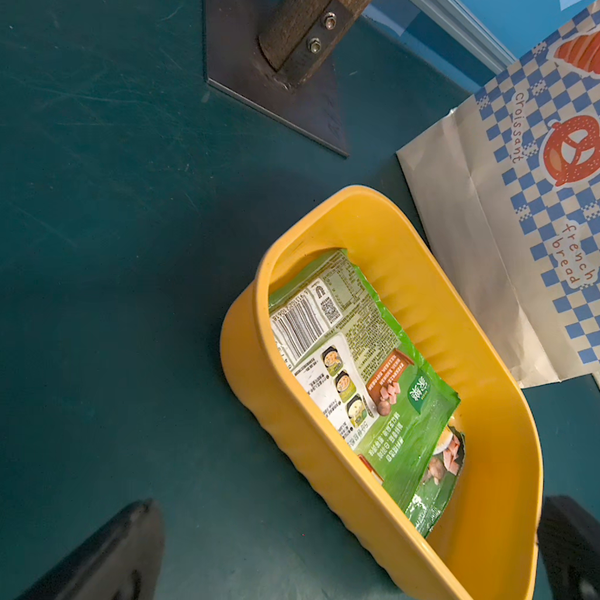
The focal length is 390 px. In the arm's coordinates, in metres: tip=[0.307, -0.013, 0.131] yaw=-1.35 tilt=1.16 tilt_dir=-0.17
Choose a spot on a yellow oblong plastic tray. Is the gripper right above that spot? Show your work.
Yellow oblong plastic tray: at (475, 559)
Spot straight below the gripper: (173, 512)
Gap right in the image ≈ 0.186 m
Gap up in the image ≈ -0.023 m
Image right, in the arm's axes = (cos(yaw), sin(yaw)) = (cos(-1.35), sin(-1.35)) = (0.219, -0.976)
Image up, in the arm's axes = (-sin(yaw), cos(yaw)) = (0.976, 0.219)
Move = gap right × image right + gap up × image up = 0.186 × (0.219, -0.976) + (-0.023) × (0.976, 0.219) = (0.018, -0.187) m
Target = tip + move = (0.307, -0.013) + (0.018, -0.187) = (0.325, -0.200) m
Distance to move = √(0.018² + (-0.187)²) = 0.188 m
Lined up (within 0.02 m)? 0.188 ≥ 0.02, so no
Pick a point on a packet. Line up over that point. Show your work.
Packet: at (378, 391)
Spot straight below the gripper: (173, 512)
Gap right in the image ≈ 0.114 m
Gap up in the image ≈ 0.067 m
Image right, in the arm's axes = (cos(yaw), sin(yaw)) = (cos(-1.35), sin(-1.35)) = (0.219, -0.976)
Image up, in the arm's axes = (-sin(yaw), cos(yaw)) = (0.976, 0.219)
Move = gap right × image right + gap up × image up = 0.114 × (0.219, -0.976) + 0.067 × (0.976, 0.219) = (0.090, -0.097) m
Target = tip + move = (0.307, -0.013) + (0.090, -0.097) = (0.397, -0.110) m
Distance to move = √(0.090² + (-0.097)²) = 0.132 m
Lined up already (within 0.02 m)? 0.132 ≥ 0.02, so no
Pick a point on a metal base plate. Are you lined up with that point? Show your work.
Metal base plate: at (238, 70)
Spot straight below the gripper: (173, 512)
Gap right in the image ≈ -0.019 m (measured in the arm's xy plane; from this camera angle, the point appears right of the landing spot)
Gap up in the image ≈ 0.266 m
Image right, in the arm's axes = (cos(yaw), sin(yaw)) = (cos(-1.35), sin(-1.35)) = (0.219, -0.976)
Image up, in the arm's axes = (-sin(yaw), cos(yaw)) = (0.976, 0.219)
Move = gap right × image right + gap up × image up = -0.019 × (0.219, -0.976) + 0.266 × (0.976, 0.219) = (0.255, 0.077) m
Target = tip + move = (0.307, -0.013) + (0.255, 0.077) = (0.562, 0.064) m
Distance to move = √(0.255² + 0.077²) = 0.266 m
Lined up (within 0.02 m)? 0.266 ≥ 0.02, so no
